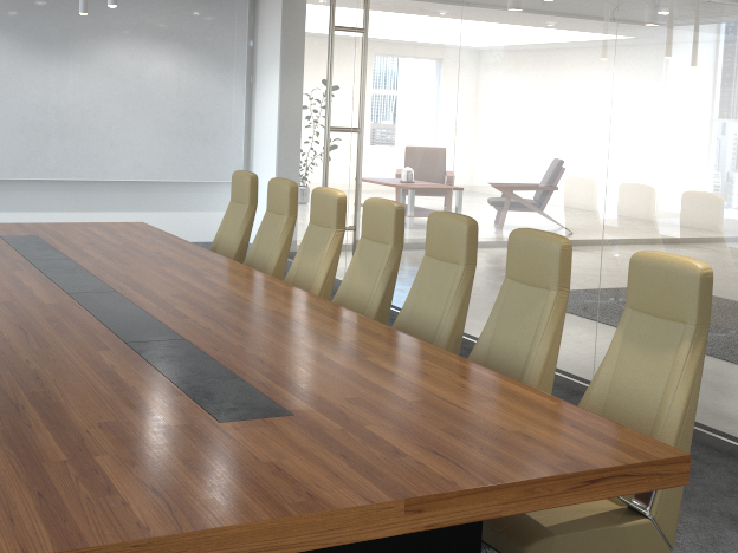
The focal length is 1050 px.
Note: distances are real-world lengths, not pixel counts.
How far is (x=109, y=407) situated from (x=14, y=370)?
24.6 inches

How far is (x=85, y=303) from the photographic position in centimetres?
537

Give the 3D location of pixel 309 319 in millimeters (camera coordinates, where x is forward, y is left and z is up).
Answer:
(5202, 293, -211)

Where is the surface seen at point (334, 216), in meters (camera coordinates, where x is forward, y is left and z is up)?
(6.93, 0.23, 0.40)

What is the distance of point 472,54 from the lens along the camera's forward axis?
8584 mm

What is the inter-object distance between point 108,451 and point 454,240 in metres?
2.81

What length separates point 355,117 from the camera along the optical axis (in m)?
10.5

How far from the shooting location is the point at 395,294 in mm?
9901

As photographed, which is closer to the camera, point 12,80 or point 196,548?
point 196,548

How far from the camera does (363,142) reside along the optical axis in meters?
10.4

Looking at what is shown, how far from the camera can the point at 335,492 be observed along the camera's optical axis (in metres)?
2.90

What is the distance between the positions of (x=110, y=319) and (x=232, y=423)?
173 centimetres

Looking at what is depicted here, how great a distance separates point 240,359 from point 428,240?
181 cm

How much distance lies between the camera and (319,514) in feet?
9.05

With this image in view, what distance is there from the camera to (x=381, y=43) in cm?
1000

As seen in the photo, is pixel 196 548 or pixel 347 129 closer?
pixel 196 548

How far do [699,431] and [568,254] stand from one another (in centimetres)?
225

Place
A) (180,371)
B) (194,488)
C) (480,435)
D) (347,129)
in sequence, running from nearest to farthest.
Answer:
1. (194,488)
2. (480,435)
3. (180,371)
4. (347,129)

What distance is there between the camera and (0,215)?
1210 centimetres

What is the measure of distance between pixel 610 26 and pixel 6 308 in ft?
14.2

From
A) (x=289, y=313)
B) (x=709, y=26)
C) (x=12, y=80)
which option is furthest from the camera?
(x=12, y=80)

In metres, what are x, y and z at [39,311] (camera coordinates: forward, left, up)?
(5.12, 1.58, -0.16)

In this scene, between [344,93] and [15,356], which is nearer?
[15,356]
